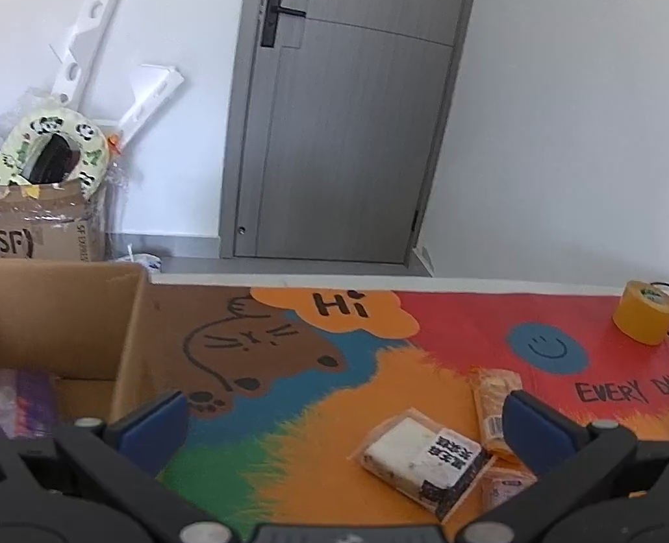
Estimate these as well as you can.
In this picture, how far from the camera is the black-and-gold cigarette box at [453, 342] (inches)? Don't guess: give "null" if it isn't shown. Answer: null
What's the as-the-crow-flies distance from the surface at [30, 42] to the cardboard box at [28, 313] (inches)? Don't guess: give "null" if it isn't shown. Answer: ~65.3 inches
